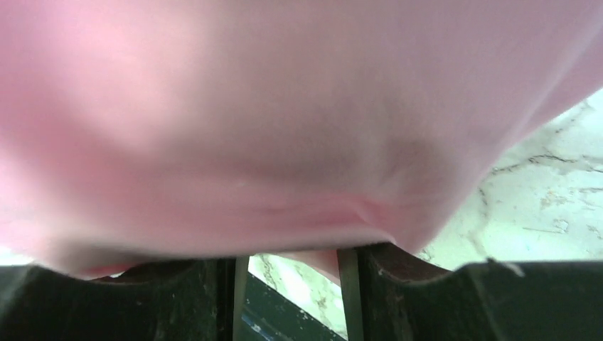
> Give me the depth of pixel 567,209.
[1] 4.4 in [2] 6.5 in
[2]
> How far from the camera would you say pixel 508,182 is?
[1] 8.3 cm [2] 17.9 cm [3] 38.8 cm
[2]
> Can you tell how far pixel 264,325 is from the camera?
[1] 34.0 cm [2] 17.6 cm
[1]
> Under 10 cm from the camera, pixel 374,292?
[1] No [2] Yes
[2]
